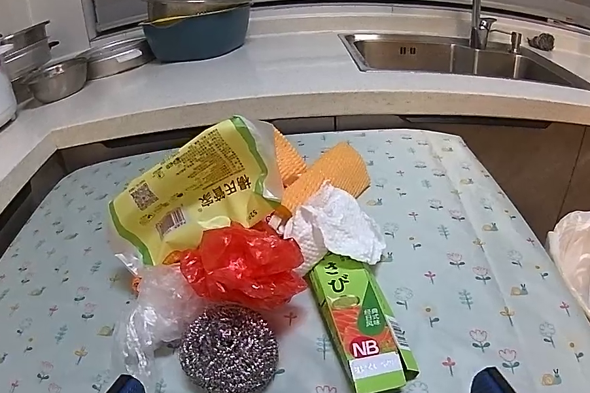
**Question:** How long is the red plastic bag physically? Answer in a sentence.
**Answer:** I'd say 8.9 centimeters.

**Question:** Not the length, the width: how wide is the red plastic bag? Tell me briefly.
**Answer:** The red plastic bag: about 5.6 centimeters.

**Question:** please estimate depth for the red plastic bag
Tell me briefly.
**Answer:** About 26.9 centimeters.

